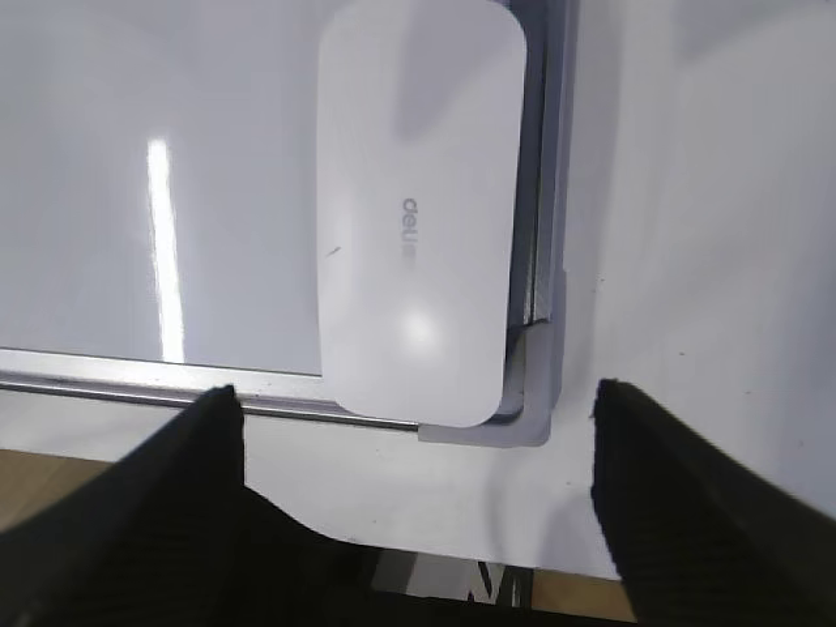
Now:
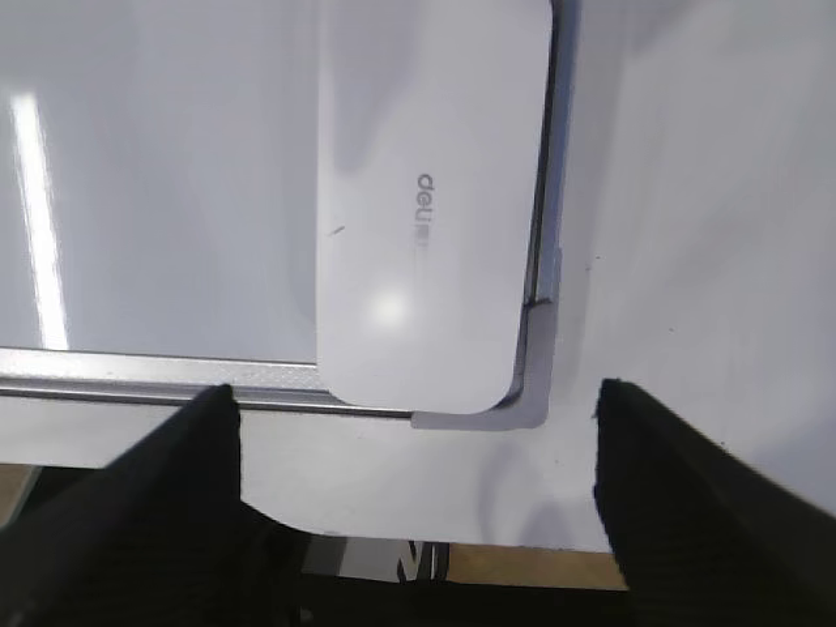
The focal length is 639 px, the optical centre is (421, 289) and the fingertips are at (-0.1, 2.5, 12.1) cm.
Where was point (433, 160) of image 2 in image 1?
[416, 185]
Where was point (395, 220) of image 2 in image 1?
[383, 240]
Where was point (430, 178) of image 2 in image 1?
[414, 202]
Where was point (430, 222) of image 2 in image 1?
[416, 243]
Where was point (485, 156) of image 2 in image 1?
[462, 179]
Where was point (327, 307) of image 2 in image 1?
[329, 322]
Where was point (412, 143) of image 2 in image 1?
[396, 169]
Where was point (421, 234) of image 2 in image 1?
[408, 253]
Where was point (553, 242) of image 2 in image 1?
[549, 263]
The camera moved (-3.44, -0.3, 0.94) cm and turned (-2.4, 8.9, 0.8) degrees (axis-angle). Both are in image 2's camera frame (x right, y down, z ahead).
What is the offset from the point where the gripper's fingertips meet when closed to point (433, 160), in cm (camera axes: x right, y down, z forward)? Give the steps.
In image 1: (416, 185)
Lens distortion: small
Without the rotation = (416, 185) rotated by (2.4, -8.9, -0.8) degrees = (314, 156)
Disparity in x = 314 − 433 = -119 px
Pixels from centre = 314 − 421 = -107 px
Depth = (focal length × move right − pixels from centre × move ahead) ÷ disparity = (639 × (-3.44) − (-107) × 0.94) ÷ (-119) = (-2198.16 − (-100.58)) ÷ (-119) = -2097.58 ÷ (-119) = 17.6 cm
Right of the camera = (x − centre x) × depth ÷ focal length = (433 − 421) × 17.6 ÷ 639 = 0.3 cm
Down from the camera = (y − centre y) × depth ÷ focal length = (160 − 289) × 17.6 ÷ 639 = -3.6 cm
Offset = (right, down, depth) − fingertips = (0.3, -3.6, 17.6) − (-0.1, 2.5, 12.1) = (0.4, -6.1, 5.5) cm
If I closed now, would that point be between the fingertips? no
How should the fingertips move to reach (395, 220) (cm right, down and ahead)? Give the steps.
In image 1: (383, 240)
Lens distortion: small
Without the rotation = (383, 240) rotated by (2.4, -8.9, -0.8) degrees = (280, 213)
Disparity in x = 280 − 395 = -115 px
Pixels from centre = 280 − 421 = -141 px
Depth = (focal length × move right − pixels from centre × move ahead) ÷ disparity = (639 × (-3.44) − (-141) × 0.94) ÷ (-115) = (-2198.16 − (-132.54)) ÷ (-115) = -2065.62 ÷ (-115) = 18.0 cm
Right of the camera = (x − centre x) × depth ÷ focal length = (395 − 421) × 18.0 ÷ 639 = -0.7 cm
Down from the camera = (y − centre y) × depth ÷ focal length = (220 − 289) × 18.0 ÷ 639 = -1.9 cm
Offset = (right, down, depth) − fingertips = (-0.7, -1.9, 18.0) − (-0.1, 2.5, 12.1) = (-0.6, -4.4, 5.9) cm
If I closed now, would that point be between the fingertips? no
